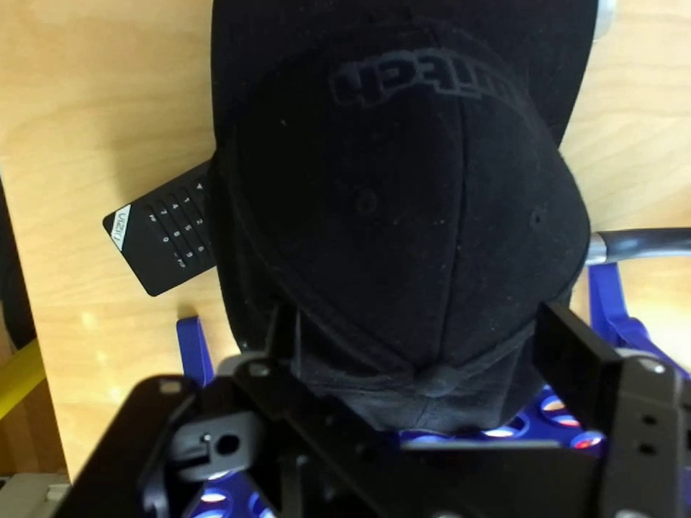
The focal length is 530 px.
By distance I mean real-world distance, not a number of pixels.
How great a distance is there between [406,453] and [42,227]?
31.4cm

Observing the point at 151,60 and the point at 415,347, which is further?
the point at 151,60

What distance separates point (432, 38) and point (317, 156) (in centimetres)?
7.2

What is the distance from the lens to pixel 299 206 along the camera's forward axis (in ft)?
0.66

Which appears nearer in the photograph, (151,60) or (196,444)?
(196,444)

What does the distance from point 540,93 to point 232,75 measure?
15.2 centimetres

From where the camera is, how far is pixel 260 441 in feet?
0.37

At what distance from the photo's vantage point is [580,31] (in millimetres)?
261

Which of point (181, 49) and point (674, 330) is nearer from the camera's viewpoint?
point (181, 49)

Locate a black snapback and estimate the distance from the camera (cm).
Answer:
(405, 216), 18.9 cm

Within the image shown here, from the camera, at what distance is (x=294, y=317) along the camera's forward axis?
151 millimetres

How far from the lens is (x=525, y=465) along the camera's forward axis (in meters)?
0.09

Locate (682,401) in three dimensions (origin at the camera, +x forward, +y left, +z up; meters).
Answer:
(0.113, -0.070, -0.030)

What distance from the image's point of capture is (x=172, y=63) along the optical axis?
29.6 centimetres

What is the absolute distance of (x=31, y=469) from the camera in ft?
4.15

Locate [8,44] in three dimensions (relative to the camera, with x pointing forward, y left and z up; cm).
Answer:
(29.2, 19.1, 12.2)

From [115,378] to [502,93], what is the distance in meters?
0.30

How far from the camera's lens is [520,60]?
25.4 centimetres
